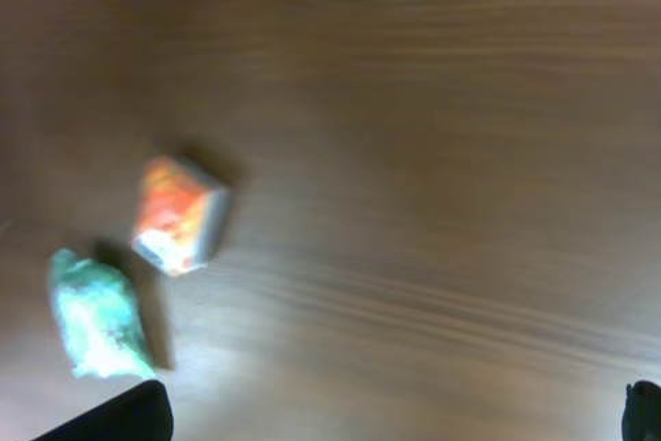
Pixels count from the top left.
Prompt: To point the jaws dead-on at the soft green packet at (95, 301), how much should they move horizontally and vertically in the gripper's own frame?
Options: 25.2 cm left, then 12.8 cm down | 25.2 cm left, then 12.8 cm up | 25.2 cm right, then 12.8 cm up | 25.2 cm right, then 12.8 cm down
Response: 25.2 cm left, then 12.8 cm down

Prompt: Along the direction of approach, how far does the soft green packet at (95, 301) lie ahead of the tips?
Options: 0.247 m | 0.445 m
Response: 0.247 m

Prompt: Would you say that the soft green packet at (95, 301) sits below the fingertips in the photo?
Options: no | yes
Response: no

